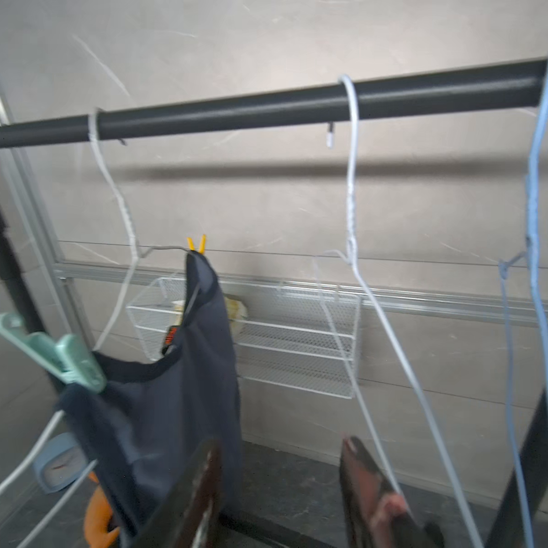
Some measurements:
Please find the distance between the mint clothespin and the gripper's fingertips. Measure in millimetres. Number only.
174
